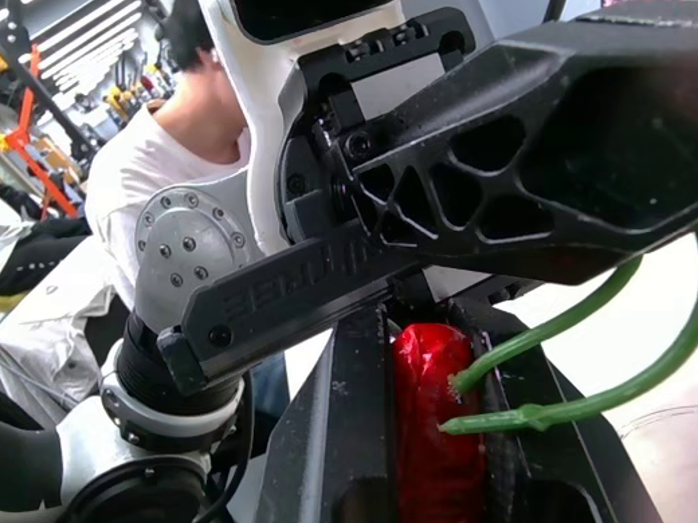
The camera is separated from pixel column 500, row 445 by 61 millimetres.
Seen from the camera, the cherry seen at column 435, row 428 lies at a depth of 67 millimetres.
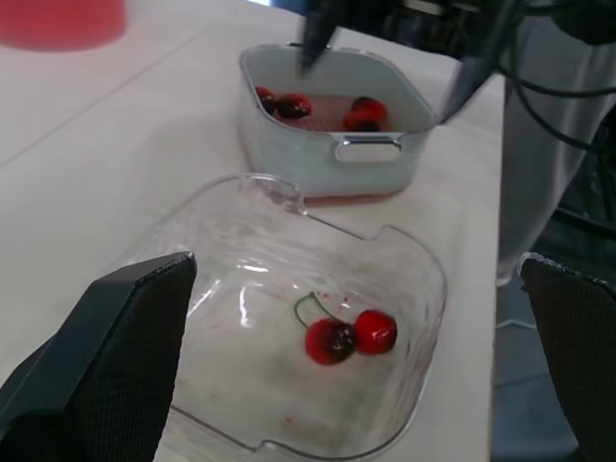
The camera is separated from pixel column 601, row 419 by 72 millimetres.
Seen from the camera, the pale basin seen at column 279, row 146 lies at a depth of 364 millimetres.
